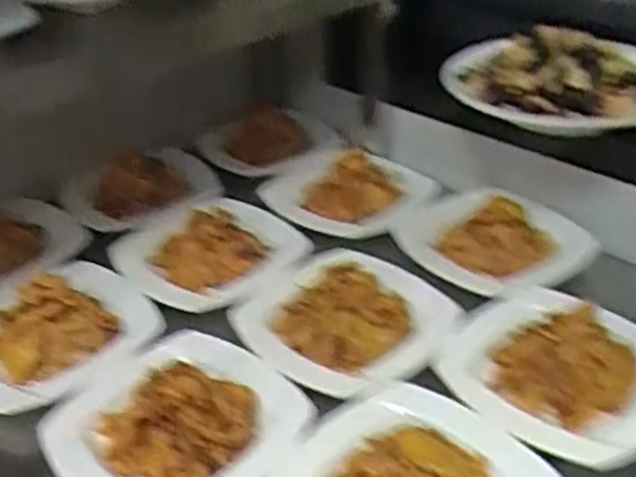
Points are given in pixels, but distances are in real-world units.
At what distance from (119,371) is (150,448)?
10.1 centimetres

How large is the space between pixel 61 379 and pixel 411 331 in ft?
1.114

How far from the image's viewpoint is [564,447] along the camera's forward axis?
61.9cm

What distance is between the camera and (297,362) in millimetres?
683

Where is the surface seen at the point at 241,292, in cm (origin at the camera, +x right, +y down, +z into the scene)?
(-8.3, 5.8, 78.1)

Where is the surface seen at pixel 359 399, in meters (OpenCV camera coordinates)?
(0.037, 0.144, 0.655)

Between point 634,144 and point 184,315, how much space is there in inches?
23.59

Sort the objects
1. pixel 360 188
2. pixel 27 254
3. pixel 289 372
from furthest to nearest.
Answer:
pixel 360 188 → pixel 27 254 → pixel 289 372

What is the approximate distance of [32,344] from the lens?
0.687 metres

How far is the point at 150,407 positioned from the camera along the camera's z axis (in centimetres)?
60.6

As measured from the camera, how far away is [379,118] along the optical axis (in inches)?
37.37

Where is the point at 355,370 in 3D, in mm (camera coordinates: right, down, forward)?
(35, 125, 691)

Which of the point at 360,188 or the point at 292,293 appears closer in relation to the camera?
the point at 292,293

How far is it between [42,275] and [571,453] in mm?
514

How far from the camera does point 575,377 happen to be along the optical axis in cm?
66.0

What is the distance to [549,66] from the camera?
745 millimetres

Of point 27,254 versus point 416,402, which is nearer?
point 416,402

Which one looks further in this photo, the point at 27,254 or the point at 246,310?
the point at 27,254

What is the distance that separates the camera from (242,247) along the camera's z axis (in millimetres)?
839

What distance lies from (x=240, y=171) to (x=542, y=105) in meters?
0.439

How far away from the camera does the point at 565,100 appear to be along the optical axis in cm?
75.6

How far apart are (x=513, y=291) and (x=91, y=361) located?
43.1cm

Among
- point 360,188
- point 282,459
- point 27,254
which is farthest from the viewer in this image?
point 360,188
